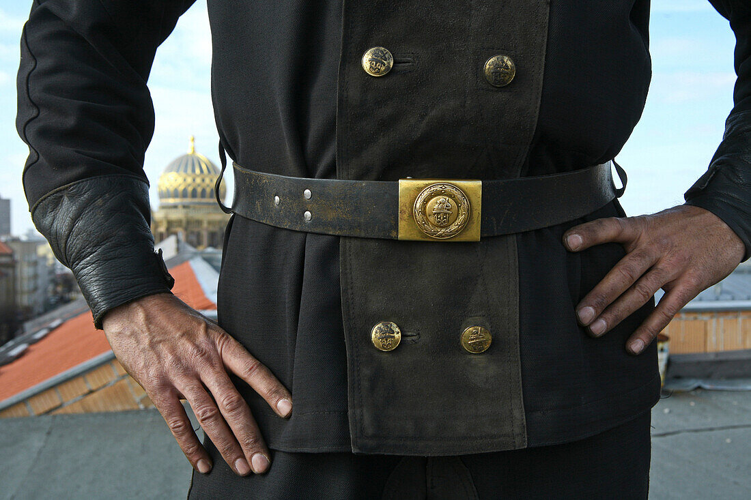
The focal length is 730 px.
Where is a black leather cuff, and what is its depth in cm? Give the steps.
Location: (104, 239)
Edges: (70, 184), (140, 297)
Size in the image = sqrt((140 - 70)^2 + (297 - 184)^2) = 133 px
Real size: about 10.8 cm
Distance = focal length * real size / size in the image = 730 * 10.8 / 133 = 59.3 cm
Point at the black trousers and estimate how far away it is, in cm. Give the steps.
Location: (451, 475)
Edges: (192, 486), (646, 464)
Size in the image = sqrt((646 - 192)^2 + (486 - 464)^2) = 455 px
Real size: about 35.2 cm
Distance = focal length * real size / size in the image = 730 * 35.2 / 455 = 56.5 cm
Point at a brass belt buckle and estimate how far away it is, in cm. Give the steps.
Location: (440, 209)
Edges: (399, 209), (480, 209)
Size in the image = 480 - 399 = 81 px
Real size: about 5.9 cm
Distance = focal length * real size / size in the image = 730 * 5.9 / 81 = 53.2 cm
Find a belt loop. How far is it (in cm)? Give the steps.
Location: (219, 179)
Edges: (220, 139), (222, 211)
Size in the image = sqrt((222 - 220)^2 + (211 - 139)^2) = 72 px
Real size: about 6.6 cm
Distance = focal length * real size / size in the image = 730 * 6.6 / 72 = 66.9 cm
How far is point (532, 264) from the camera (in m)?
0.55
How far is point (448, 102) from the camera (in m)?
0.52
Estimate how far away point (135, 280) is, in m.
0.59
